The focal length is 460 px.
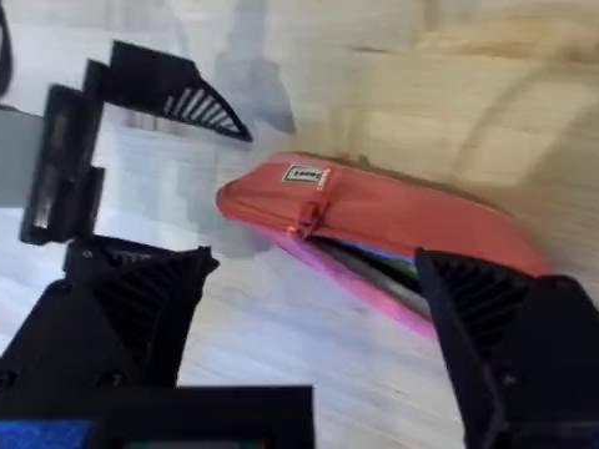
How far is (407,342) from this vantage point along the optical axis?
378mm

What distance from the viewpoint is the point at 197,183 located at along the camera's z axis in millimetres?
443

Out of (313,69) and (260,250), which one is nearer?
(313,69)

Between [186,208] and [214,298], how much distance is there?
0.095m

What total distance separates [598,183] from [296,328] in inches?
10.55

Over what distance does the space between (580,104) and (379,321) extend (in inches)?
8.57

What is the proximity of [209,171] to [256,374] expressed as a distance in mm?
207

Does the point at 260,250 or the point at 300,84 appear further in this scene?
the point at 260,250

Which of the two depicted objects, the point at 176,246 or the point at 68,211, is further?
the point at 176,246

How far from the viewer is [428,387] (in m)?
0.378

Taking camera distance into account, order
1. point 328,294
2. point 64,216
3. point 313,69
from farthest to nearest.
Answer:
point 328,294 → point 313,69 → point 64,216

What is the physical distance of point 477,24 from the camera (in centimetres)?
30.7

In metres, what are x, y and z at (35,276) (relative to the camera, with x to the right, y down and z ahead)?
(-0.338, 0.066, 0.592)

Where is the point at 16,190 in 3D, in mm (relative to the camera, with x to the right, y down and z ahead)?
(-166, -20, 271)

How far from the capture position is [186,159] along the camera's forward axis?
0.443 metres

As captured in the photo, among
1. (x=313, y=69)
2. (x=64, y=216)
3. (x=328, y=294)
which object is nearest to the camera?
(x=64, y=216)

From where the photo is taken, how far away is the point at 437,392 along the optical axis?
0.375 meters

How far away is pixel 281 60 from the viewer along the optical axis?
37.7 cm

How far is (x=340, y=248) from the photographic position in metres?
0.349

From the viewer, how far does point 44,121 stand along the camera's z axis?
279mm

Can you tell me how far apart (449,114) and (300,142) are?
12.3 centimetres

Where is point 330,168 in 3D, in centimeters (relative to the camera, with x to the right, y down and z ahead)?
(2.3, -4.2, 34.0)

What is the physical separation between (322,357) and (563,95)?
0.935ft
